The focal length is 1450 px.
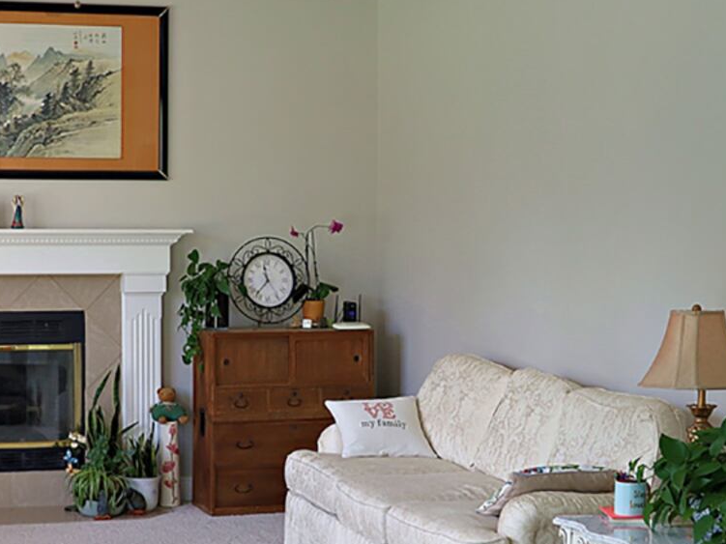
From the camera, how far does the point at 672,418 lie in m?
5.45

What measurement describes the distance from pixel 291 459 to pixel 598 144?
202 centimetres

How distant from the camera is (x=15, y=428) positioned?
25.9 feet

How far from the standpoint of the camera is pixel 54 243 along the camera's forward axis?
776 cm

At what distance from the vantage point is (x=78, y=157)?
793cm

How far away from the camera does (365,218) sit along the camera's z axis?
856 centimetres

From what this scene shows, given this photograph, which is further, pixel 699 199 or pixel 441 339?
pixel 441 339

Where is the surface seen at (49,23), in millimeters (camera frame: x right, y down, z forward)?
(-1712, -1361, 7875)

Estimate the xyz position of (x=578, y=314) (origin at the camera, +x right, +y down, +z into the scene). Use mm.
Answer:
(933, 188, 6422)

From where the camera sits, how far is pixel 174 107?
26.7 ft

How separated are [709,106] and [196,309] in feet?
10.8

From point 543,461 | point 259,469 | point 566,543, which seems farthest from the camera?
point 259,469

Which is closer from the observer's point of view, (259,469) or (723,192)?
(723,192)

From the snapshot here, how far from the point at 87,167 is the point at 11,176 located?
16.7 inches

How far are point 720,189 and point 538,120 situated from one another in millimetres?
1421

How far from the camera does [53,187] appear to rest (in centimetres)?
790

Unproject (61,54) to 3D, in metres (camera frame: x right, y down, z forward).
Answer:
(-1.65, -1.20, 7.90)

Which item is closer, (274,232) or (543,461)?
(543,461)

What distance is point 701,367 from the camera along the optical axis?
197 inches

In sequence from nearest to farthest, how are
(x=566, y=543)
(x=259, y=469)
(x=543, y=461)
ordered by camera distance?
(x=566, y=543) < (x=543, y=461) < (x=259, y=469)

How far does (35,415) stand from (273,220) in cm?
175

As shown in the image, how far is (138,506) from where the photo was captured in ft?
25.3

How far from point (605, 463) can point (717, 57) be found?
5.14 feet
